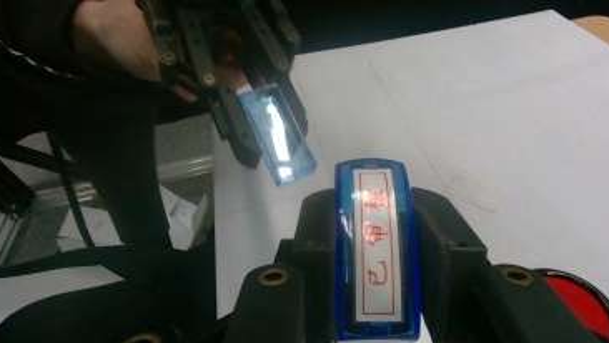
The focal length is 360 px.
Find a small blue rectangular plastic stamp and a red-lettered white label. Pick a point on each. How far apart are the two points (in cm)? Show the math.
Small blue rectangular plastic stamp: at (376, 235), depth ≈ 8.9 cm
Red-lettered white label: at (378, 295), depth ≈ 8.5 cm
Offset across the image ≈ 1.4 cm
Depth offset = 8.9 − 8.5 = 0.4 cm
Total distance = √(offset across the image² + depth offset²) = √(1.4² + 0.4²) = 1.5 cm
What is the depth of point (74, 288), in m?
0.273
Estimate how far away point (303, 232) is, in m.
0.084
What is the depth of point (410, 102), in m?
0.397
